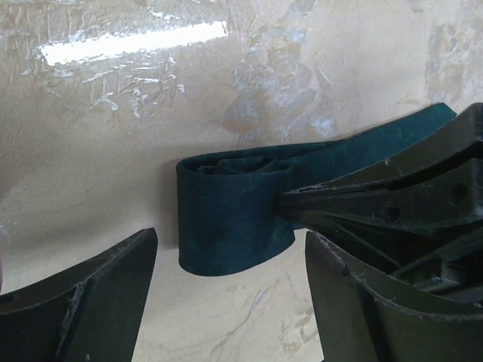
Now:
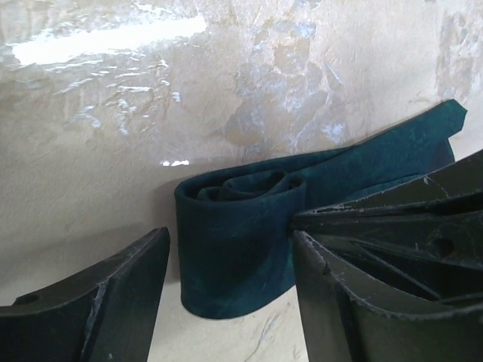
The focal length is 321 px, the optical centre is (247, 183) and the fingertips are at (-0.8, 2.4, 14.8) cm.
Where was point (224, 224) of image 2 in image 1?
[215, 193]
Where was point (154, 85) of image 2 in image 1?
[163, 78]
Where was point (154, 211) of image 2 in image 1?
[159, 182]
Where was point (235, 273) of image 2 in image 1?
[224, 237]
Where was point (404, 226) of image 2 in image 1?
[363, 199]
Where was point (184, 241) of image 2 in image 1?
[183, 206]
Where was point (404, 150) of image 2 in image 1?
[391, 146]
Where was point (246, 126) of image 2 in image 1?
[241, 116]
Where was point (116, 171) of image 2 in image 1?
[129, 148]
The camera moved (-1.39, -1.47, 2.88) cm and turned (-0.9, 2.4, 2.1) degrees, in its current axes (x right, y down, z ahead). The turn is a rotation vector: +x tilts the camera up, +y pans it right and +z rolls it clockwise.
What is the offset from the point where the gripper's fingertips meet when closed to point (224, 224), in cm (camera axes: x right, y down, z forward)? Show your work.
Match in image 1: (215, 193)
Lens distortion: small
Corrected for the turn = (215, 193) rotated by (0.9, -2.4, -2.1) degrees = (202, 189)
Parallax in y = 189 - 224 = -35 px
Pixels from centre = 189 - 183 = 6 px
Depth = (focal length × move down - pixels from centre × move ahead) / parallax = (321 × (-1.47) - 6 × 2.88) / (-35) = (-471.87 - 17.28) / (-35) = -489.15 / (-35) = 14.0 cm
Right of the camera = (x - centre x) × depth / focal length = (224 - 247) × 14.0 / 321 = -1.0 cm
Down from the camera = (y - centre y) × depth / focal length = (224 - 183) × 14.0 / 321 = 1.8 cm
Offset = (right, down, depth) - fingertips = (-1.0, 1.8, 14.0) - (-0.8, 2.4, 14.8) = (-0.2, -0.6, -0.8) cm
Would closing now pinch that exact spot? maybe
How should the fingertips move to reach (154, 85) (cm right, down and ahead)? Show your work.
Match in image 1: (163, 78)
Lens distortion: small
Corrected for the turn = (163, 78) rotated by (0.9, -2.4, -2.1) degrees = (144, 75)
Parallax in x = 144 - 154 = -10 px
Pixels from centre = 144 - 247 = -103 px
Depth = (focal length × move right - pixels from centre × move ahead) / parallax = (321 × (-1.39) - (-103) × 2.88) / (-10) = (-446.19 - (-296.64)) / (-10) = -149.55 / (-10) = 15.0 cm
Right of the camera = (x - centre x) × depth / focal length = (154 - 247) × 15.0 / 321 = -4.3 cm
Down from the camera = (y - centre y) × depth / focal length = (85 - 183) × 15.0 / 321 = -4.6 cm
Offset = (right, down, depth) - fingertips = (-4.3, -4.6, 15.0) - (-0.8, 2.4, 14.8) = (-3.5, -7.0, 0.2) cm
Would closing now pinch that exact spot? no
